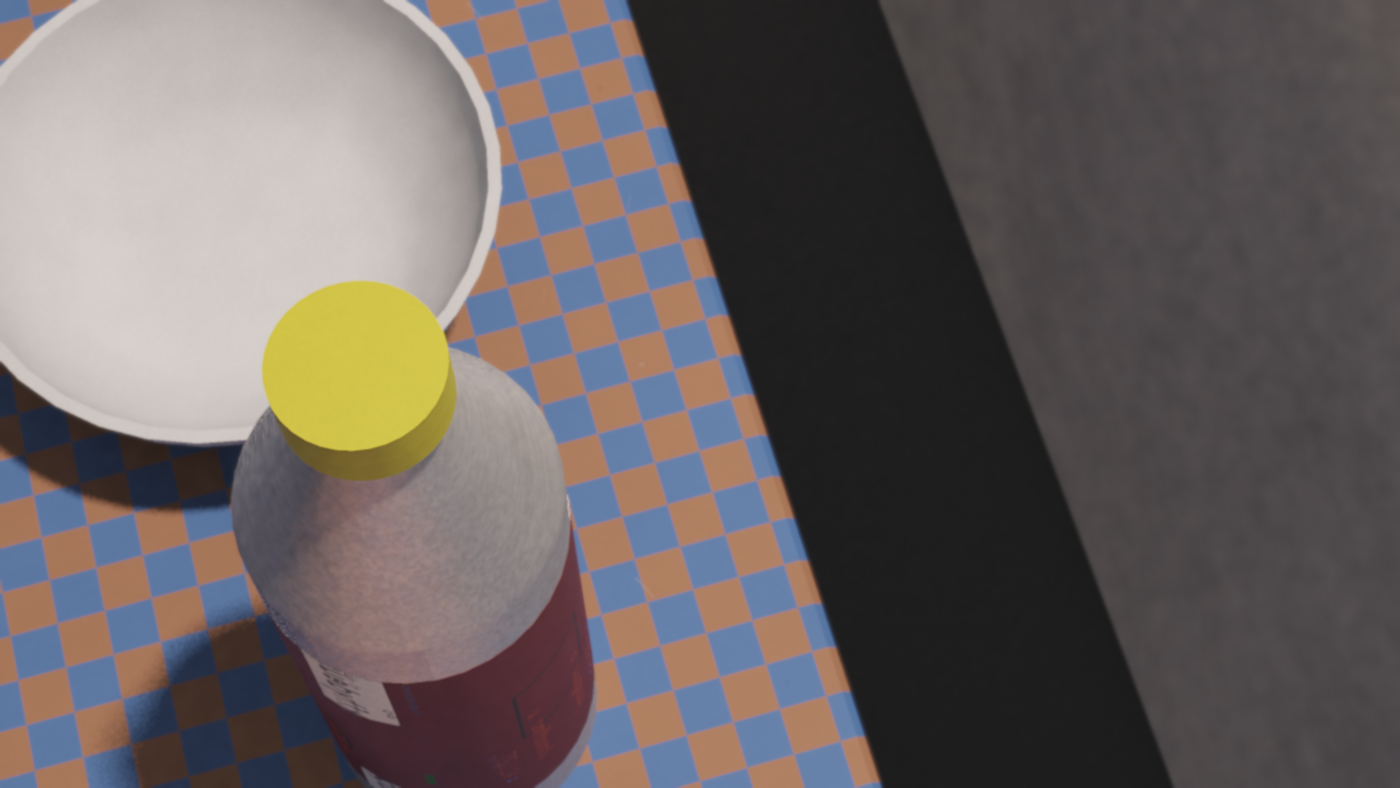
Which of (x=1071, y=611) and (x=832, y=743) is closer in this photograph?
(x=832, y=743)

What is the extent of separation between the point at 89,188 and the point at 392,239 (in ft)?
0.250

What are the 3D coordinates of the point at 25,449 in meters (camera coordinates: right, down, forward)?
(-0.162, 0.013, 0.584)

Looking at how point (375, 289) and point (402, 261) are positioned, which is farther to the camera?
point (402, 261)

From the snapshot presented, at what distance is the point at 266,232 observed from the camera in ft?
1.978

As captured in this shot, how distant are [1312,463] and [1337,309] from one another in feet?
0.265

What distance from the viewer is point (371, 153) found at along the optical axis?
608mm

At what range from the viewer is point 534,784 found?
532mm

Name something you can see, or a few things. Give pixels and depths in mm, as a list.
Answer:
- bottle (416,548): 413 mm

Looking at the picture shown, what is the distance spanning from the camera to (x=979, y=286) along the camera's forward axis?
127.2 centimetres

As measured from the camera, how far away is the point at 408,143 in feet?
1.976

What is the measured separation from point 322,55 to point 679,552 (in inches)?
6.12

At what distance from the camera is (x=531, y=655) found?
462 mm

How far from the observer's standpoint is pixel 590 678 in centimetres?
53.1

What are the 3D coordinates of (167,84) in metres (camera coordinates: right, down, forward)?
(-0.133, -0.078, 0.609)

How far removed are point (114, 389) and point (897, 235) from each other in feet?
2.481

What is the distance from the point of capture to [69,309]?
1.924 feet
